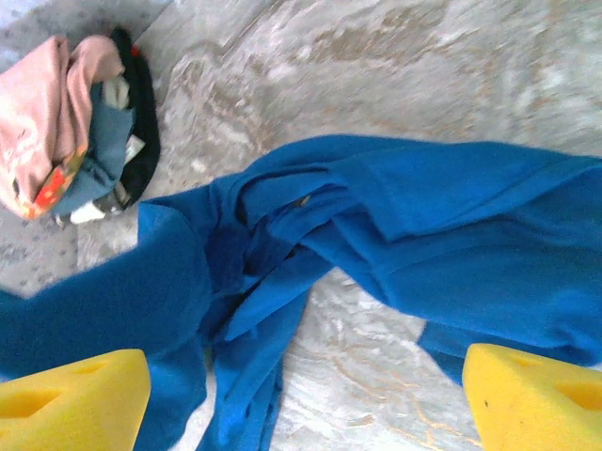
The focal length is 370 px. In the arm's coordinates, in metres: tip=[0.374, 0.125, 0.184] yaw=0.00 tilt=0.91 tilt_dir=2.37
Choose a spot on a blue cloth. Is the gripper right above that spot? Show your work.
Blue cloth: at (475, 239)
Where the gripper would land: (476, 318)
Offset right in the image ≈ 0.000 m
Offset up in the image ≈ 0.042 m
Image right, in the arm's axes = (cos(yaw), sin(yaw)) = (cos(0.00), sin(0.00)) = (1.000, 0.000)
Image up, in the arm's axes = (-sin(yaw), cos(yaw)) = (0.000, 1.000)
Move = offset right × image right + offset up × image up = 0.000 × (1.000, 0.000) + 0.042 × (0.000, 1.000) = (0.000, 0.042) m
Goal = tip + move = (0.374, 0.125) + (0.000, 0.042) = (0.374, 0.167) m
Distance to move = √(0.000² + 0.042²) = 0.042 m
Lined up (within 0.02 m)? 0.042 ≥ 0.02, so no
